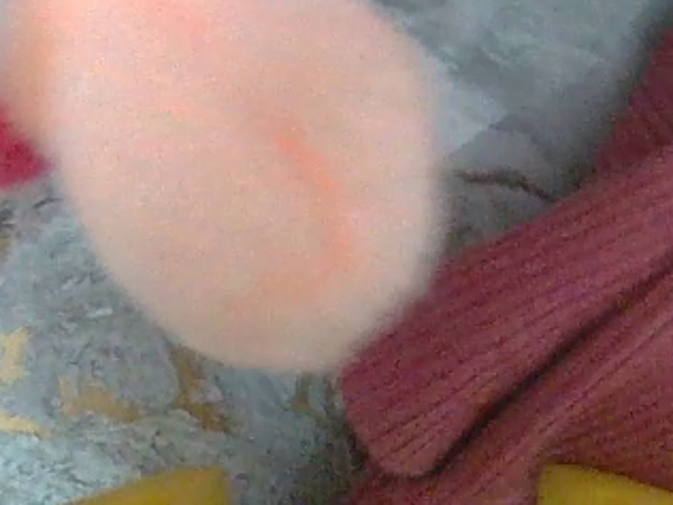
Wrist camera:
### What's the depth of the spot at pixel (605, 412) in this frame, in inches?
3.3 in

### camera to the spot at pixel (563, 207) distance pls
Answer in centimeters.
8.1 cm

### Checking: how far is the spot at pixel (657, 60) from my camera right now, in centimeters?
9.7 cm

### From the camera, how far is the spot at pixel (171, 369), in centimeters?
10.2 cm

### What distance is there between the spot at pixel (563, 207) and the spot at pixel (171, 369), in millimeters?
51 mm

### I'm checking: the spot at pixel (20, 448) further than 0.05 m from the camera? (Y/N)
Y

